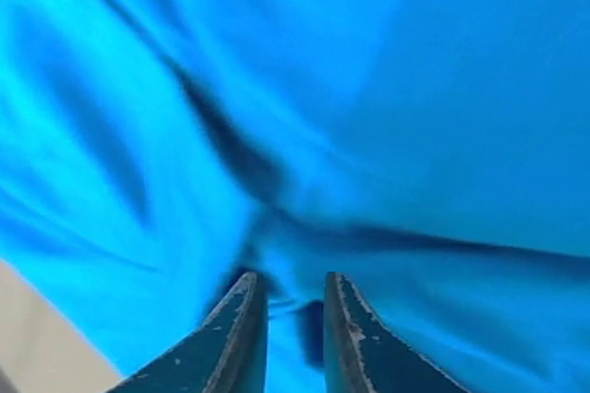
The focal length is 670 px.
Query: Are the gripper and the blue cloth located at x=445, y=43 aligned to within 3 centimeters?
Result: no
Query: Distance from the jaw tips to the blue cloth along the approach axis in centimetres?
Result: 4.5 centimeters
